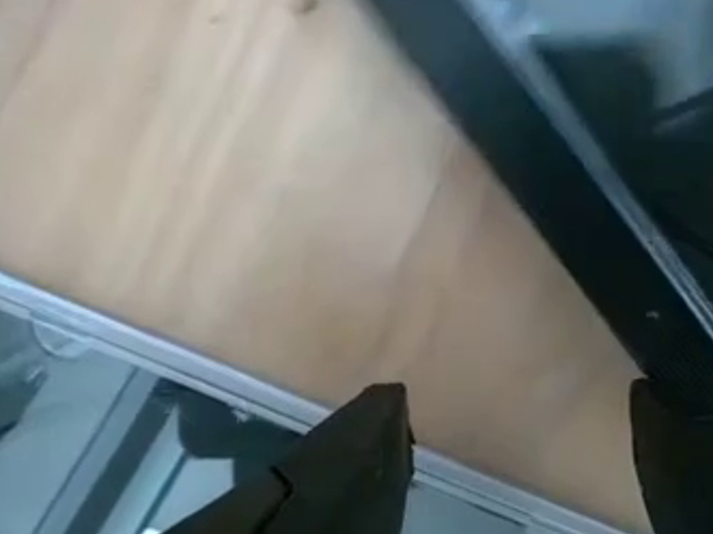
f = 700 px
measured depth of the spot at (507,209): 3.6 inches
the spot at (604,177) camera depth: 3.5 inches
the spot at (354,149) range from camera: 3.8 inches
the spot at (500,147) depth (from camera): 3.5 inches
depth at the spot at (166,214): 4.1 inches
